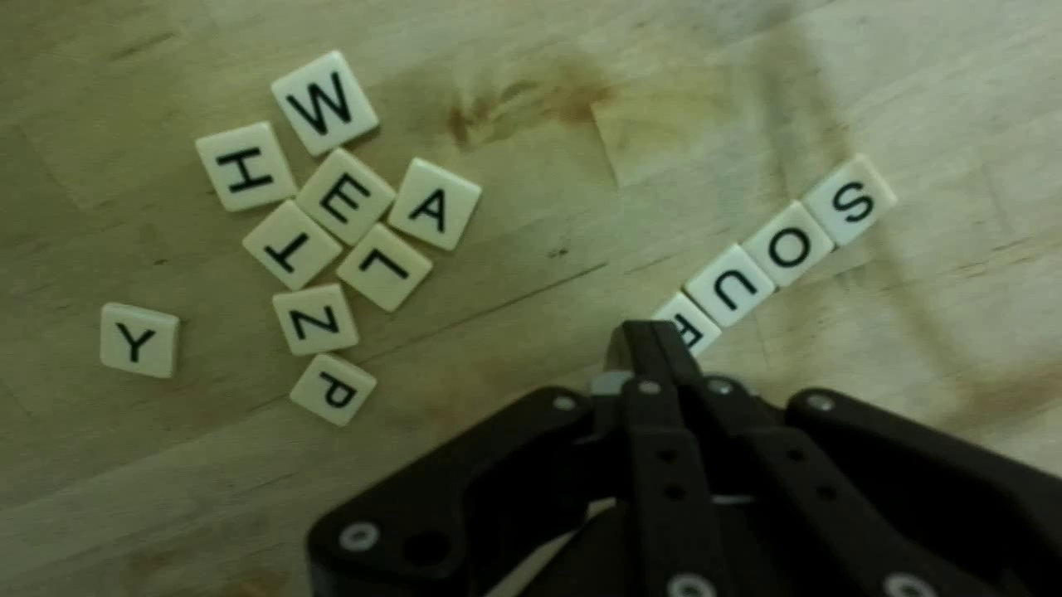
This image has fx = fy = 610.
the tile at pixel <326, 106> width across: 0.7 inches
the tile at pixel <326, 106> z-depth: 5.7 inches
